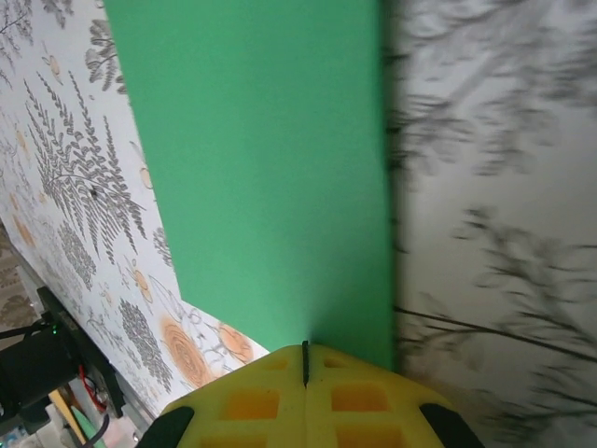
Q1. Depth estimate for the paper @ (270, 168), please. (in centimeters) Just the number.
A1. 8.3

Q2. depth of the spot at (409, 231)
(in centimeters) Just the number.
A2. 6.3

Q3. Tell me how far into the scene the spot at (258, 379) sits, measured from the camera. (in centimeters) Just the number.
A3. 7.2

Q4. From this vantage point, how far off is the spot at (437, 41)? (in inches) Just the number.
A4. 1.9

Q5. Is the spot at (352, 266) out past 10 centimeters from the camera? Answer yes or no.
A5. No.

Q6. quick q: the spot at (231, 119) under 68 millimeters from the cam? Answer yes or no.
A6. No.

